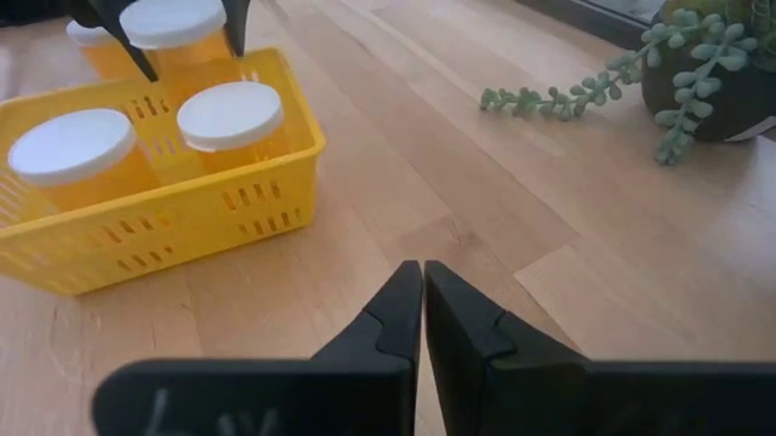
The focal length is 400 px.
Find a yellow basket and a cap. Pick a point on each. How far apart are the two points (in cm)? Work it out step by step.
Yellow basket: at (70, 252), depth ≈ 16.7 cm
Cap: at (230, 115), depth ≈ 17.5 cm
Difference across the image ≈ 8.9 cm
Depth difference = 17.5 - 16.7 = 0.8 cm
Straight-line distance = √(difference across the image² + depth difference²) = √(8.9² + 0.8²) = 8.9 cm
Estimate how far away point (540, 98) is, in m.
0.278
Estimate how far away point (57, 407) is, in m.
0.158
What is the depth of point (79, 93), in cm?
22.1
